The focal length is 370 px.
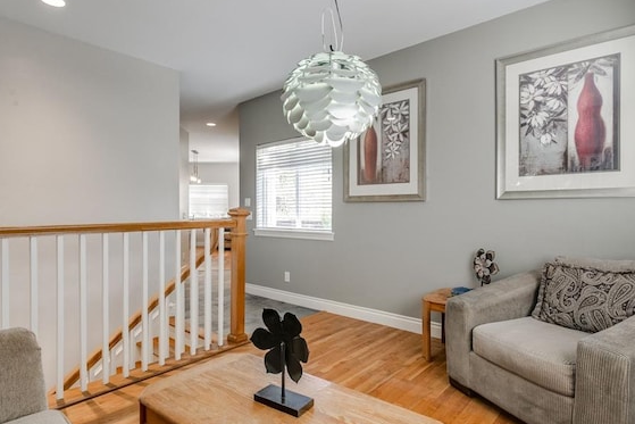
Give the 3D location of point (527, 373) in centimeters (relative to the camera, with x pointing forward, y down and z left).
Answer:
(175, 77, -101)

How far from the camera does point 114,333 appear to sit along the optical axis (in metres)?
3.18

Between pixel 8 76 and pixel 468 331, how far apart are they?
3691 millimetres

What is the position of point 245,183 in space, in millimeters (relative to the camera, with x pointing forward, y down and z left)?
(4930, -373, 950)

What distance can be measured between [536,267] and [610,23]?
1.62m

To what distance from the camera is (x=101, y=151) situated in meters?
3.36

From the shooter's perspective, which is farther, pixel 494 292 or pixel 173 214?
pixel 173 214

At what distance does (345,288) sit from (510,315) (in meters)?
1.82

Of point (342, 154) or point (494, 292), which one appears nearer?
point (494, 292)

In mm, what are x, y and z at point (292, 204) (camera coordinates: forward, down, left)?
(4403, -91, 297)

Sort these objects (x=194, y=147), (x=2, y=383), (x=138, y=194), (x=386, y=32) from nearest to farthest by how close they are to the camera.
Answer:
(x=2, y=383), (x=386, y=32), (x=138, y=194), (x=194, y=147)

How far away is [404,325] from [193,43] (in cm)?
311

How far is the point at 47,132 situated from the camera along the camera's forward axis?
3022mm

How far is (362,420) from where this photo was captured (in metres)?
1.15

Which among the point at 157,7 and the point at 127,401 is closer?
the point at 127,401

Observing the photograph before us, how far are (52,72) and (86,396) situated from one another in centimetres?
254

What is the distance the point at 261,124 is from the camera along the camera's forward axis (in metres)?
4.69

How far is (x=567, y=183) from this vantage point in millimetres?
2483

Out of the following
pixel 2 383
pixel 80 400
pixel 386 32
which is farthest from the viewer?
pixel 386 32

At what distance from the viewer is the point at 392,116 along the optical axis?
3.42 metres

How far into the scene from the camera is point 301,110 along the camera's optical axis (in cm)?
156

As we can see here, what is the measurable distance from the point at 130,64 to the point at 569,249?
157 inches

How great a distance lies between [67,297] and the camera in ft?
10.0
